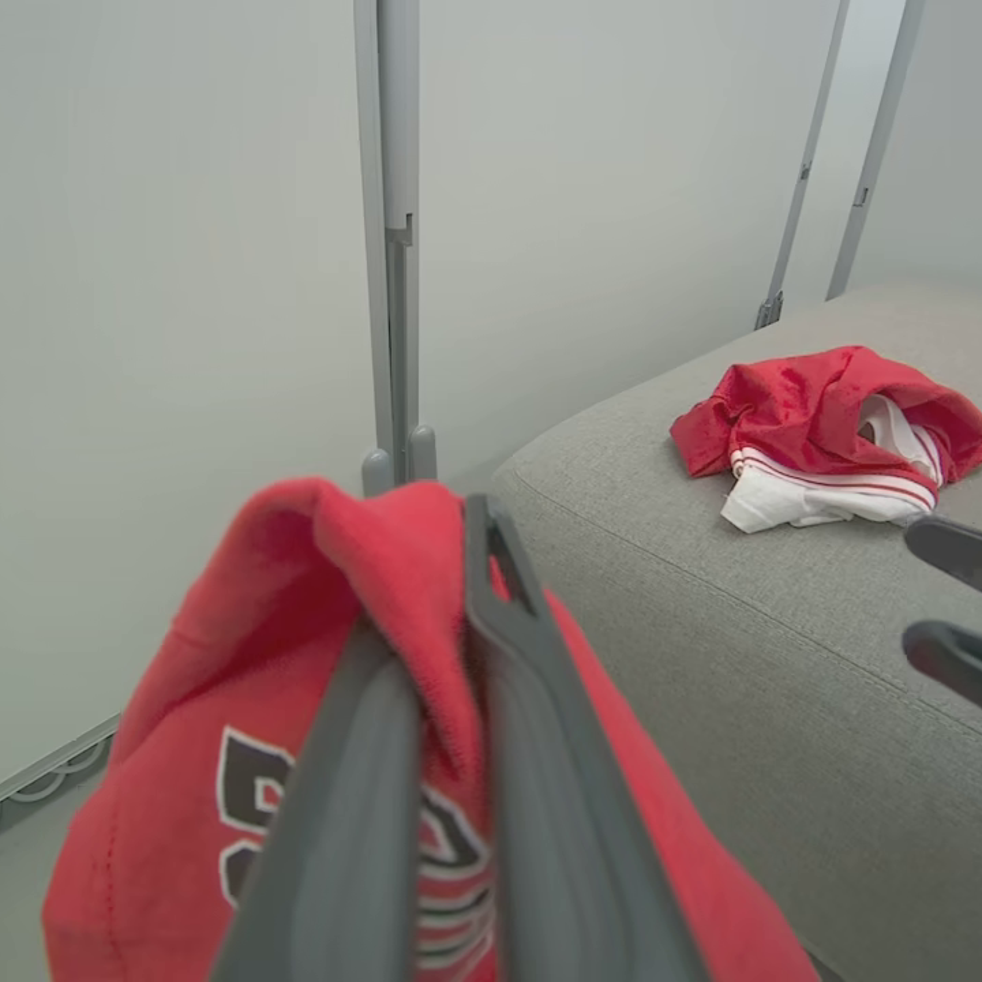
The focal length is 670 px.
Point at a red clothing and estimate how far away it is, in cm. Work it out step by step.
Pixel: (782, 404)
Opposite edges: (831, 473), (843, 348)
Span in the image = sqrt((843 - 831)^2 + (473 - 348)^2) = 126 px
Actual span ≈ 9.0 cm
Distance = focal length * actual span / span in the image = 670 * 9.0 / 126 = 47.9 cm
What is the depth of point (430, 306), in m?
0.78
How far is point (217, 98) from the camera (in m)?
0.52
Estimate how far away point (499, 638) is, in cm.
7.4
